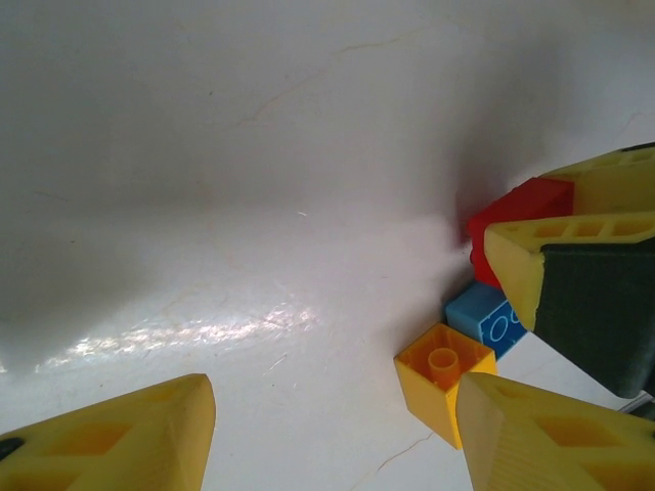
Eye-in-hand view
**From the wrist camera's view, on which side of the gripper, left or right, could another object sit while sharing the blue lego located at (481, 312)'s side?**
Right.

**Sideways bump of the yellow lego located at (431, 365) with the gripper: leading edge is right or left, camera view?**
Right.

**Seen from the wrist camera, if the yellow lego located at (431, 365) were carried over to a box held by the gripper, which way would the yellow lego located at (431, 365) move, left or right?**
Left.

